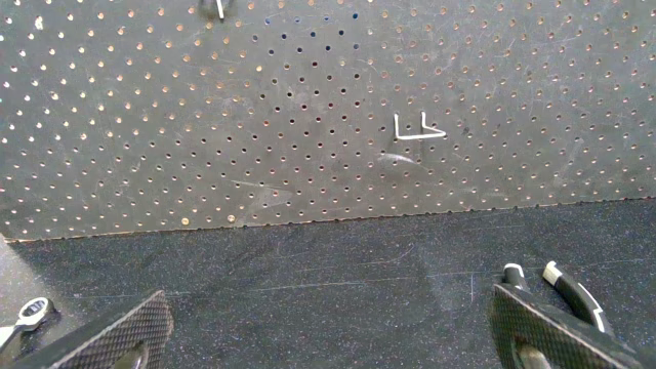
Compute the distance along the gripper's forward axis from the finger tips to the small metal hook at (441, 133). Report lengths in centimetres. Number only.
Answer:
25.3
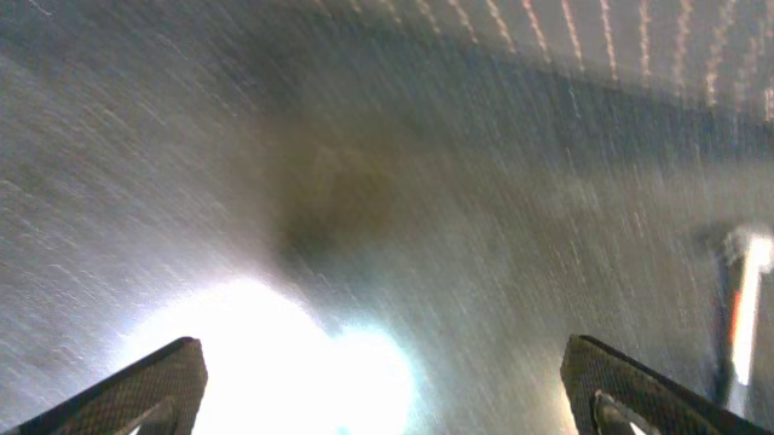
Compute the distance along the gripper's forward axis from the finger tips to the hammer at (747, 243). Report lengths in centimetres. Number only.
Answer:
17.5
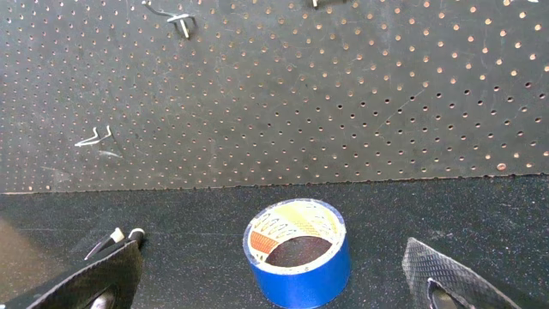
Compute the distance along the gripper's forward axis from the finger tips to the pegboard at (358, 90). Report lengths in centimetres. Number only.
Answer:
24.1
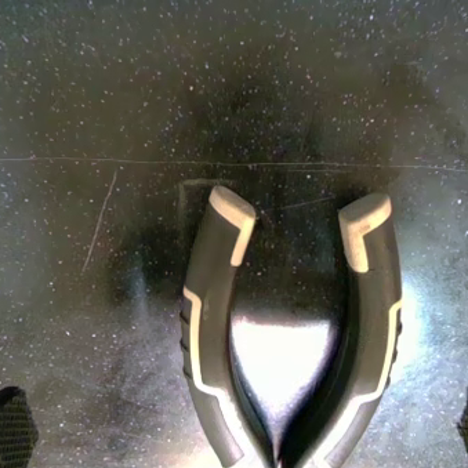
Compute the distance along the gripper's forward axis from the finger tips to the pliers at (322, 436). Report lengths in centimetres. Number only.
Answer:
1.8
